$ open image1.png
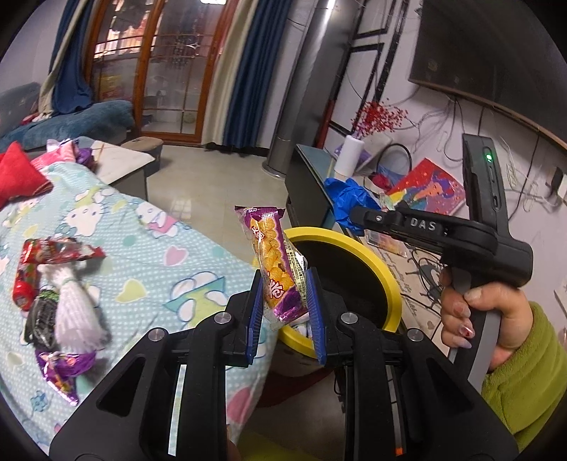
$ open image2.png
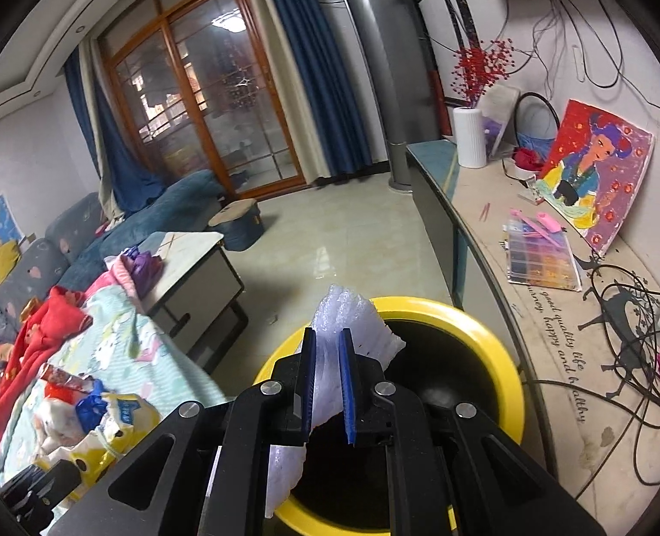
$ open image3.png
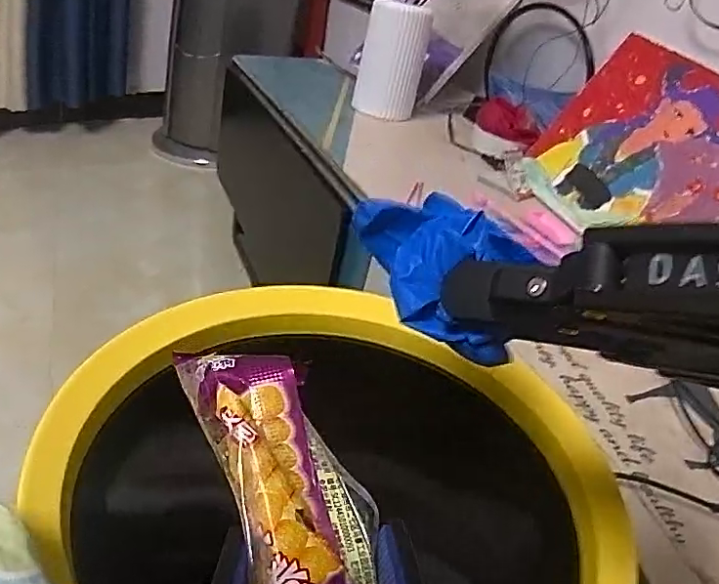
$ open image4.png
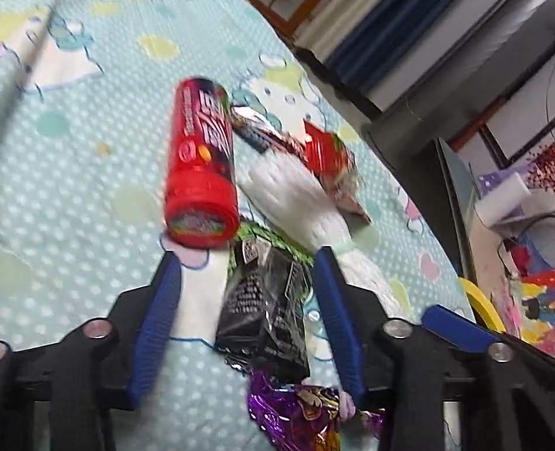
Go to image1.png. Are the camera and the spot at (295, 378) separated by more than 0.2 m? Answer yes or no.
yes
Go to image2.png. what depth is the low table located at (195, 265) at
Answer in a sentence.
The low table located at (195, 265) lies at roughly 0.782 m from the camera.
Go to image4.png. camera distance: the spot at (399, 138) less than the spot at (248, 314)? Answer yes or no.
no
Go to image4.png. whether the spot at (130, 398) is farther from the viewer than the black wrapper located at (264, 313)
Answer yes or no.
no
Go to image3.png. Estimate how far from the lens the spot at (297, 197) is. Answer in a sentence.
The depth of the spot at (297, 197) is 0.843 m.
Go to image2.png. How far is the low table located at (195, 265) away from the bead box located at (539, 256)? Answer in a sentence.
The straight-line distance between the low table located at (195, 265) and the bead box located at (539, 256) is 0.910 m.
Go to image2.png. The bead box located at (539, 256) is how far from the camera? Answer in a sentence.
Measured from the camera, the bead box located at (539, 256) is 0.346 m away.
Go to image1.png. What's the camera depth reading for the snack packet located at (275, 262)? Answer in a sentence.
The snack packet located at (275, 262) lies at roughly 0.128 m from the camera.
